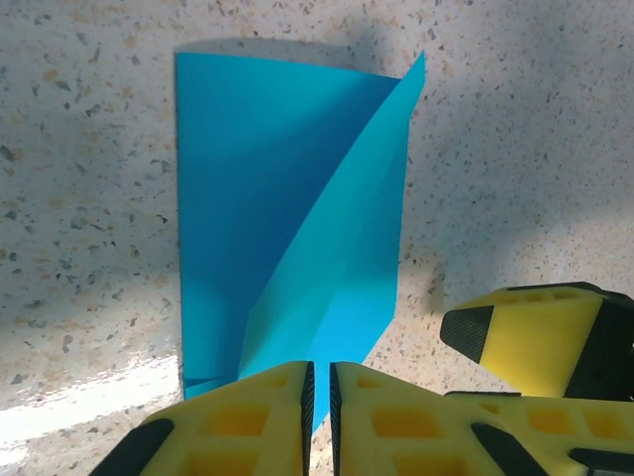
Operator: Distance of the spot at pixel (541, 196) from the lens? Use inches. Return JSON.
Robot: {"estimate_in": 8.9}
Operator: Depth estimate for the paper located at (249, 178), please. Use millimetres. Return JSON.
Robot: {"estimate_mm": 127}
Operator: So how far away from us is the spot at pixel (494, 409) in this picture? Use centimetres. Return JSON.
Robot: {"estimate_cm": 10.3}
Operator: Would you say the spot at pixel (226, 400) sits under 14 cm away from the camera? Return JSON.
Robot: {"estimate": true}
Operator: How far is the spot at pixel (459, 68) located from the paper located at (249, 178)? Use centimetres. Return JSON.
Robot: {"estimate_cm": 11.1}
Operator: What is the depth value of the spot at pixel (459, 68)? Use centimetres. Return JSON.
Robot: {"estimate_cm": 17.1}
